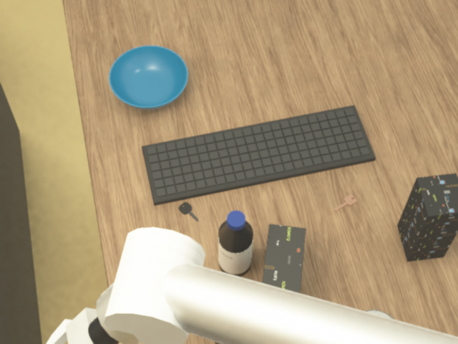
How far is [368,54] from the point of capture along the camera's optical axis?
1642 mm

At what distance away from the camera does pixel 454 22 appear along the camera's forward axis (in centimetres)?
169.1

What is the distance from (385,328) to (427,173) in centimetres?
76.7

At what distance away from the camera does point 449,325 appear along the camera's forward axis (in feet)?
4.36

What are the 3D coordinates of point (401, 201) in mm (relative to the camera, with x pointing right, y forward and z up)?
(324, 1457, -54)

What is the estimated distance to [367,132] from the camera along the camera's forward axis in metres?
1.54

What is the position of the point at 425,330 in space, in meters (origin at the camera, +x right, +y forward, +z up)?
(0.195, 0.769, -0.157)

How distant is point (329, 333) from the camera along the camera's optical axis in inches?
30.96

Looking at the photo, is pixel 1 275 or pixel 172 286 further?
pixel 1 275

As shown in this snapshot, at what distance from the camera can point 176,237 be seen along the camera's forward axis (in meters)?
0.93

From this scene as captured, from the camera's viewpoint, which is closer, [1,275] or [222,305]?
[222,305]

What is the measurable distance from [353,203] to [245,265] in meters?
0.25

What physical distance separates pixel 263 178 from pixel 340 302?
274mm

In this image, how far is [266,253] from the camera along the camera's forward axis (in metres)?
1.29

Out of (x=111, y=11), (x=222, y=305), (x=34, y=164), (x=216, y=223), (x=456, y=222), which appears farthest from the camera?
(x=34, y=164)

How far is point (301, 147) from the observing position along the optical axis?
4.917ft

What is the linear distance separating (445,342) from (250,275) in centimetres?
65.4
